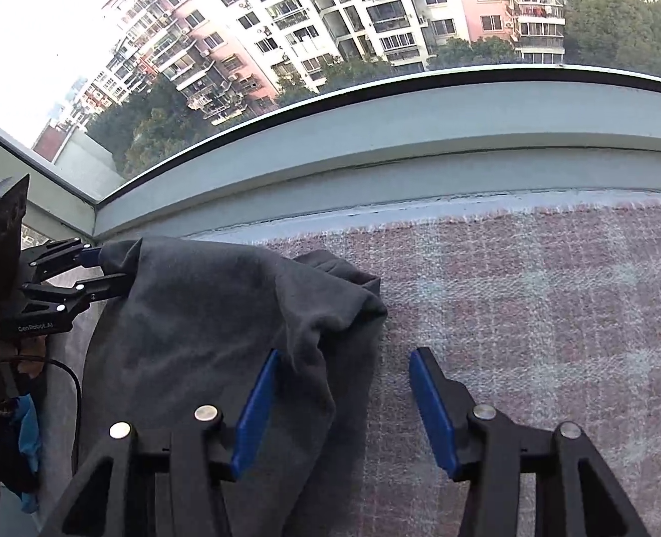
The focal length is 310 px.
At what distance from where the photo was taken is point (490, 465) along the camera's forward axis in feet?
0.174

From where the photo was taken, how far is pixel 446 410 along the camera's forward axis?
79 mm

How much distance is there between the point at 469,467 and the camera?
5.9 cm

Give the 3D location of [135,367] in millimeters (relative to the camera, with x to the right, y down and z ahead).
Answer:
(-142, 71, 182)

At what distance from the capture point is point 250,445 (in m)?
0.079

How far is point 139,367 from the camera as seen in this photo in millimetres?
181

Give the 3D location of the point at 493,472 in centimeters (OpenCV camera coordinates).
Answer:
(3.6, 4.6, 5.1)

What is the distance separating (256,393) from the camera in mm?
93

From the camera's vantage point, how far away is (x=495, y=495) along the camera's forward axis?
0.044 metres

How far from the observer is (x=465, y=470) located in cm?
5.9

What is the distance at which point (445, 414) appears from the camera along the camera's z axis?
7.8 centimetres

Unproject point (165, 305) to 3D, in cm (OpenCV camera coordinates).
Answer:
(-11.3, 2.5, 18.8)
